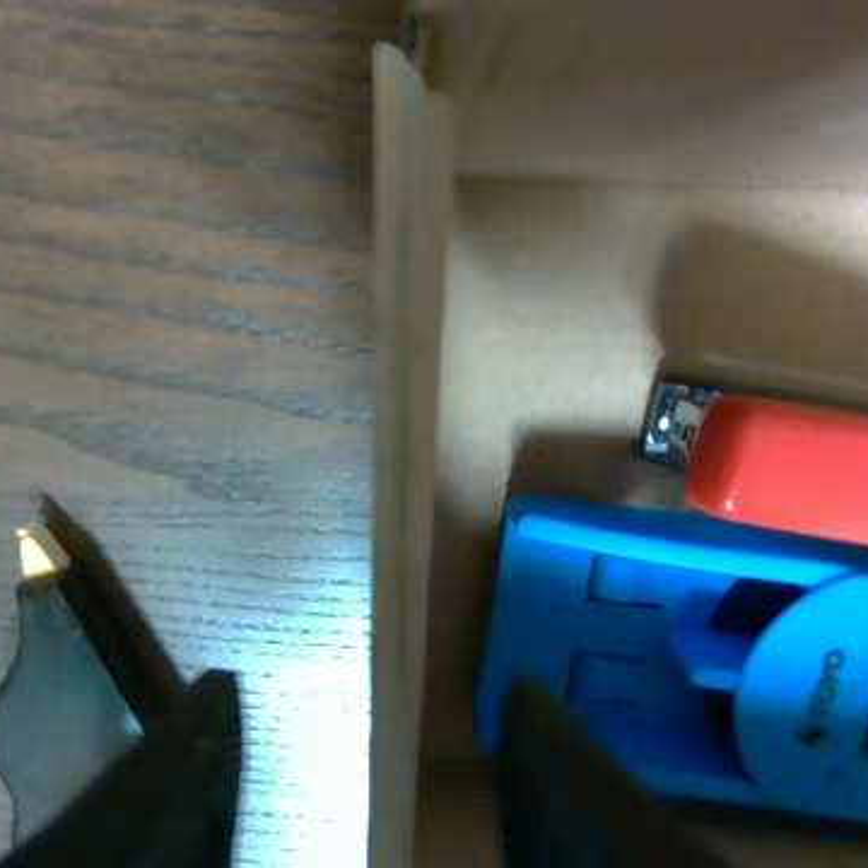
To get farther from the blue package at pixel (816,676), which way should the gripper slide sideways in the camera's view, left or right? left
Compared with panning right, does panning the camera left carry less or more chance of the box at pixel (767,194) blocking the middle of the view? less
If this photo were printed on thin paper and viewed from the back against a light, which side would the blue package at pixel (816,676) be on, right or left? left
